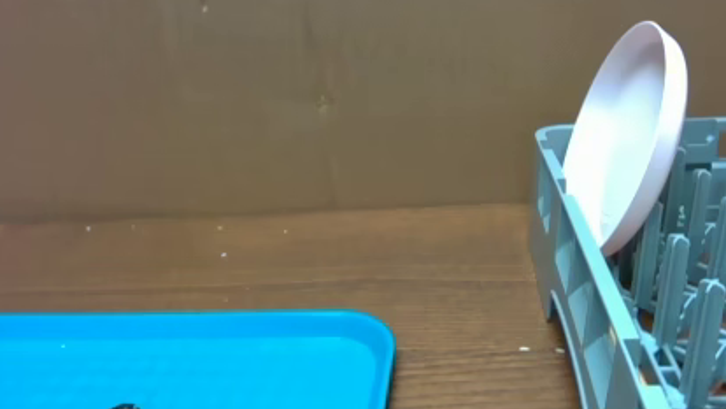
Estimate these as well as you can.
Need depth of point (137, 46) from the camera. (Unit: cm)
61.1
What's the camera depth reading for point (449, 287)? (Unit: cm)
47.5
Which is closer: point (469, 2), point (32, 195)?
point (469, 2)
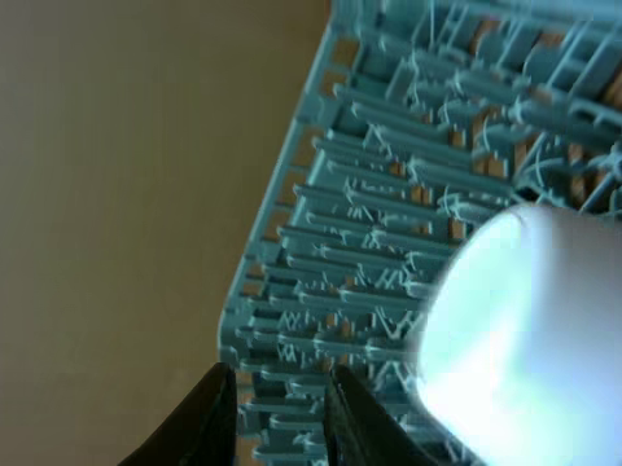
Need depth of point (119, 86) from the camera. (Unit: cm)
44.3
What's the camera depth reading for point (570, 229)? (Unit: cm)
16.8
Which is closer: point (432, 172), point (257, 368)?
point (432, 172)
